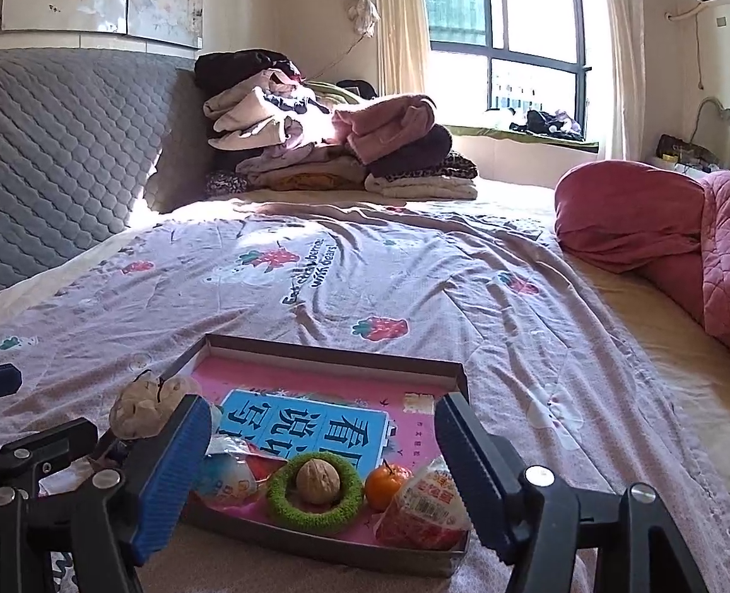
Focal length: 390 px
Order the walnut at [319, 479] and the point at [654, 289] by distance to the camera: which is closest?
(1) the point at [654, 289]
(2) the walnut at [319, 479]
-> (2) the walnut at [319, 479]
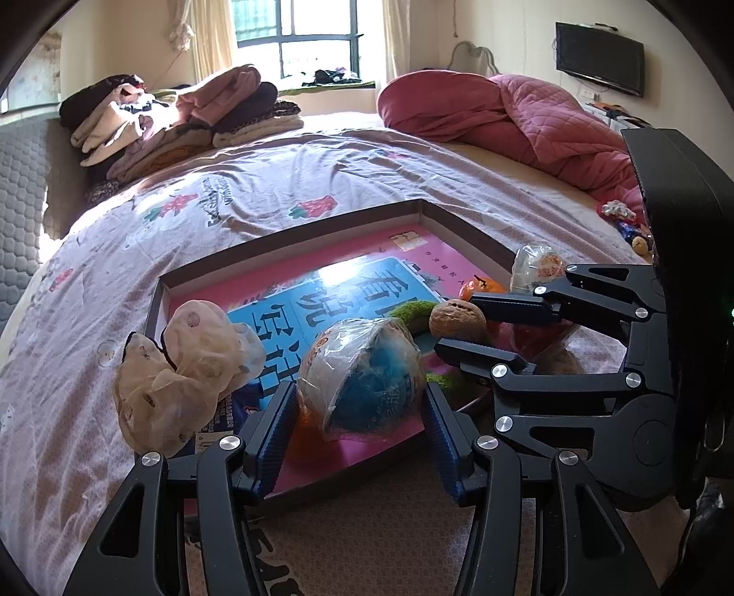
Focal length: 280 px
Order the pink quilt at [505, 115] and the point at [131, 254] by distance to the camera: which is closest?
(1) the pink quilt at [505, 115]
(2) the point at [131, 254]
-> (2) the point at [131, 254]
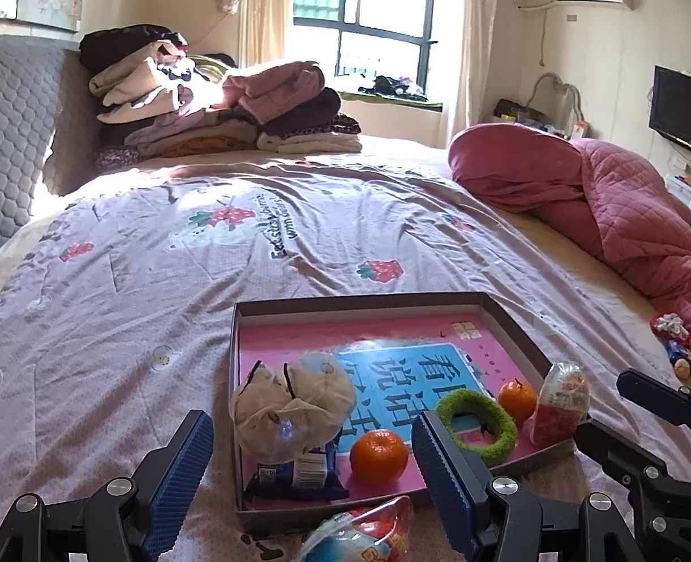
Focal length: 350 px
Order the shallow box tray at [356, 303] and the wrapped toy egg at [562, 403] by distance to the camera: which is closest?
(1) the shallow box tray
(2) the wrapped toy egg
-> (2) the wrapped toy egg
